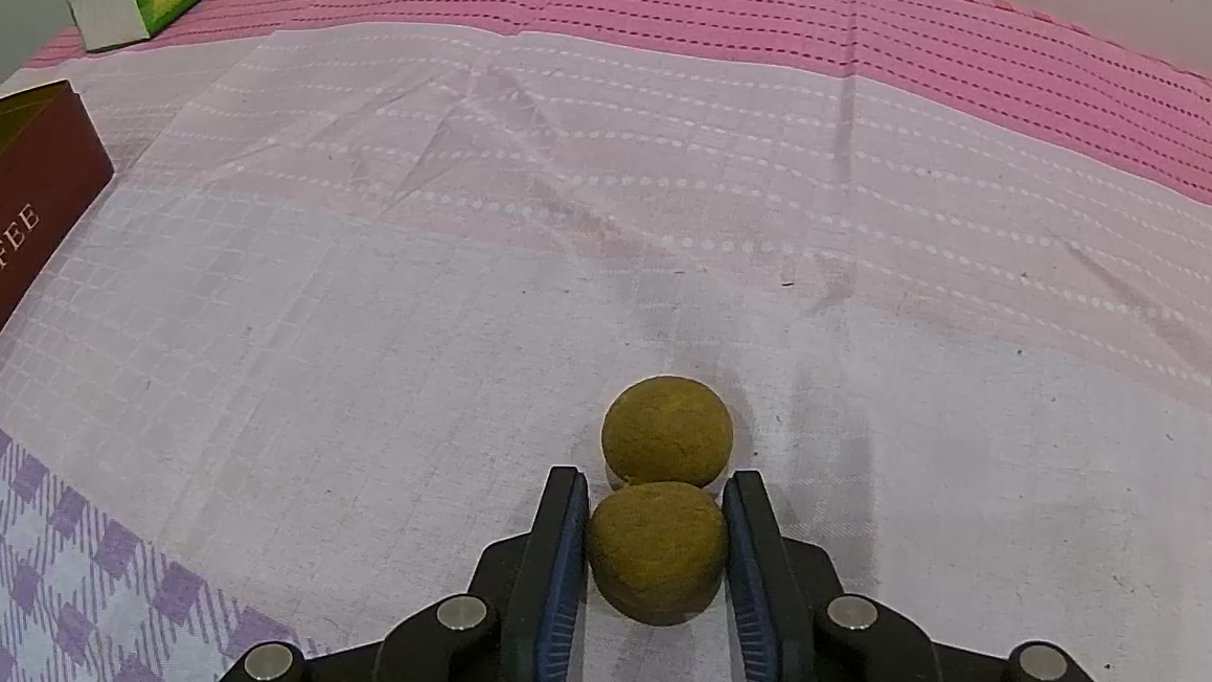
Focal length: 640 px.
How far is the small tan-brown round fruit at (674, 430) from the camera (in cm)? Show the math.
Real span: about 2.5 cm
Opposite edges: (602, 428), (732, 432)
Span in the image = sqrt((732 - 602)^2 + (432 - 428)^2) = 130 px
Depth = focal length * real span / span in the image = 640 * 2.5 / 130 = 12.3 cm
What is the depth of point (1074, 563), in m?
0.115
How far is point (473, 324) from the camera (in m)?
0.157
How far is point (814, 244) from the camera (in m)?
0.176
